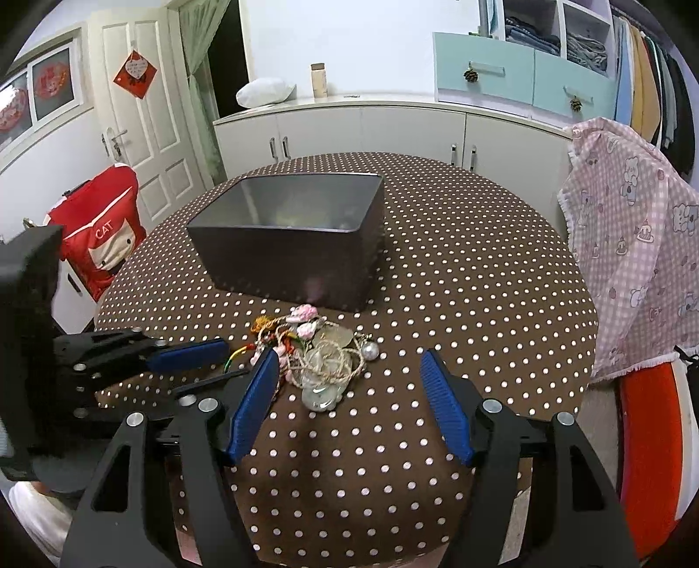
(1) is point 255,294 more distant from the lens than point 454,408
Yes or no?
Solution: yes
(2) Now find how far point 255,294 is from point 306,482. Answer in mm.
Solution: roughly 147 millimeters
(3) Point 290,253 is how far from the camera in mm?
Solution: roughly 168 millimeters
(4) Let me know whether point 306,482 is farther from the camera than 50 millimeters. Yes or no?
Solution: yes
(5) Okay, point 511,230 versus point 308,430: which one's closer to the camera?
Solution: point 308,430
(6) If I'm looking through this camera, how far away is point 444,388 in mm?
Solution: roughly 86 millimeters
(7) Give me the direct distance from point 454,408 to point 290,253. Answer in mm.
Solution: roughly 131 millimeters
